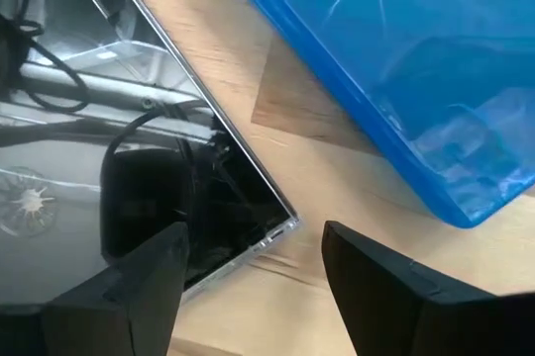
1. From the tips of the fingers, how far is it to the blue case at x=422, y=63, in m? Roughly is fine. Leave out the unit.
0.07
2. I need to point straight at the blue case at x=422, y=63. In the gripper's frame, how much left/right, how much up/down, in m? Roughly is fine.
right 0.05, up 0.05
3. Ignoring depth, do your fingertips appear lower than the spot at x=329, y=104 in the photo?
yes
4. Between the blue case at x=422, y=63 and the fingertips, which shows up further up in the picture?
the blue case at x=422, y=63
